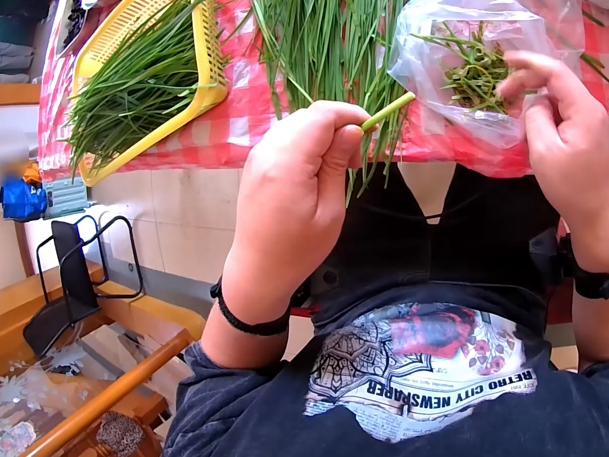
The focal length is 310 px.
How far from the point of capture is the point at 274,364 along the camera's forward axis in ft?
1.075

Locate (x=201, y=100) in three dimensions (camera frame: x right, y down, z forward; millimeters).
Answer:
(-112, -127, 287)

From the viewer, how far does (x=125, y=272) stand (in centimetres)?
180.1

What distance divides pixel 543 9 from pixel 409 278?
378mm

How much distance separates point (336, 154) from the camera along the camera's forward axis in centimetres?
18.5

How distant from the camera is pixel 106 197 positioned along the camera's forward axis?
1734mm

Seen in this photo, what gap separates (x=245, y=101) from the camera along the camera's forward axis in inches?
13.79

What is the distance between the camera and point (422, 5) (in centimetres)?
20.4

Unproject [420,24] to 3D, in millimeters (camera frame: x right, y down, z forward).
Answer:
(102, -196, 233)

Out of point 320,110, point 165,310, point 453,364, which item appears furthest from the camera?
point 165,310

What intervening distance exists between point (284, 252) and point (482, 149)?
8.67 inches

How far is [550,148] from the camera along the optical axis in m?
0.159

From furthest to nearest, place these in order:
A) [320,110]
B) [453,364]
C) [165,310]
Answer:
[165,310] > [453,364] > [320,110]

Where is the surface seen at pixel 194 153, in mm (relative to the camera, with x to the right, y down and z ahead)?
(-157, -99, 405)

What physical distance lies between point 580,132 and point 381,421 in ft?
0.901

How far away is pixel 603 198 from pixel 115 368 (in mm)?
3424

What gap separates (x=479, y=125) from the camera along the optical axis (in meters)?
0.249

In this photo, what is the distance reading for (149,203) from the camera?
1552mm

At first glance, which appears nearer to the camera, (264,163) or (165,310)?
(264,163)

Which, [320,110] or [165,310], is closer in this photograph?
[320,110]

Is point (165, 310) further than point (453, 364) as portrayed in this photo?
Yes

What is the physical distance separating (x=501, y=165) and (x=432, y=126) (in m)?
0.083

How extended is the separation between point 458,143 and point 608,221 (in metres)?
0.167
